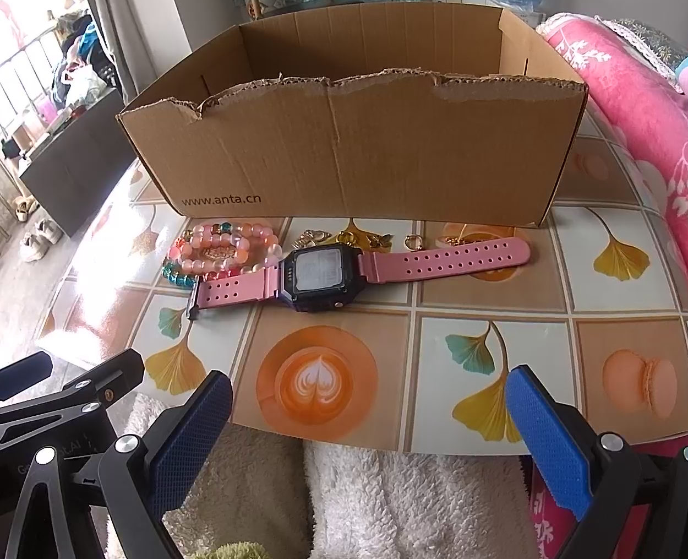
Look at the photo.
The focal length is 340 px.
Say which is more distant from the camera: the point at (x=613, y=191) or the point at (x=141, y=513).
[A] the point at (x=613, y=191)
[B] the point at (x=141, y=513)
A

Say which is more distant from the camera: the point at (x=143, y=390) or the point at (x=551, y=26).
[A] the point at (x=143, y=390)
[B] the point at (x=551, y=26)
B

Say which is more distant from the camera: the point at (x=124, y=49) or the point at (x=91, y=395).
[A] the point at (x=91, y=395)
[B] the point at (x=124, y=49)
B

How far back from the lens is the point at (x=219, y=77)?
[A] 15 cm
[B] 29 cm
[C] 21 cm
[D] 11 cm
B

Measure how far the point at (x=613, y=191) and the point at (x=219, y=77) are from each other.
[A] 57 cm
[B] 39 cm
B

